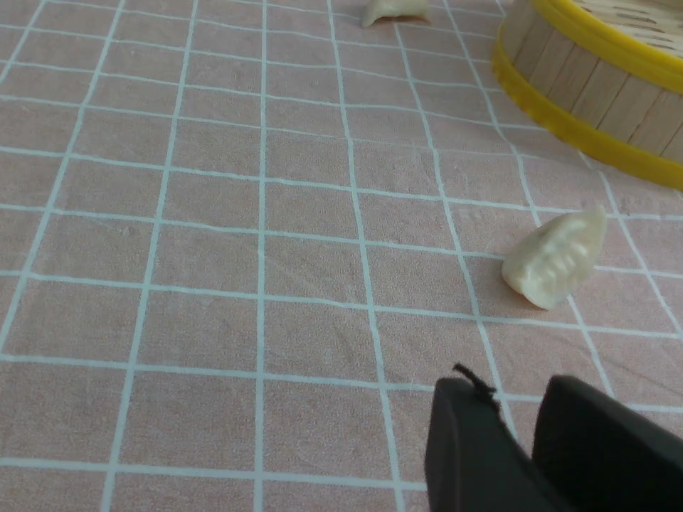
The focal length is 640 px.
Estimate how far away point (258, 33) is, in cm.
43.8
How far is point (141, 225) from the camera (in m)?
0.29
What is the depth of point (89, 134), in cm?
33.4
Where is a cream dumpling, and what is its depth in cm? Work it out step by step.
Position in the image: (556, 257)
Edges: (538, 228), (585, 278)
Apparent span = √((585 − 538)² + (278 − 228)²) = 69 px
True span ≈ 3.2 cm
Depth = focal length × true span / apparent span = 640 × 3.2 / 69 = 29.7 cm
